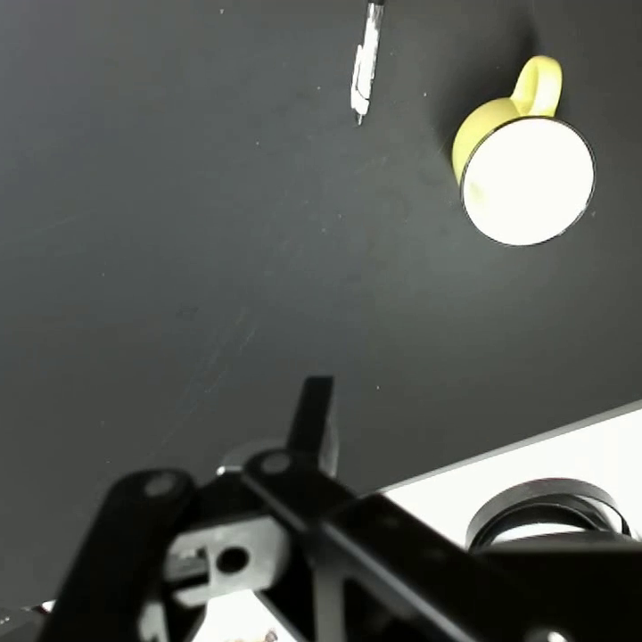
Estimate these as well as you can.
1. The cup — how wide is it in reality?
Around 3.4 inches, I'd say.
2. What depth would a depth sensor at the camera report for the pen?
That's 19.2 inches.
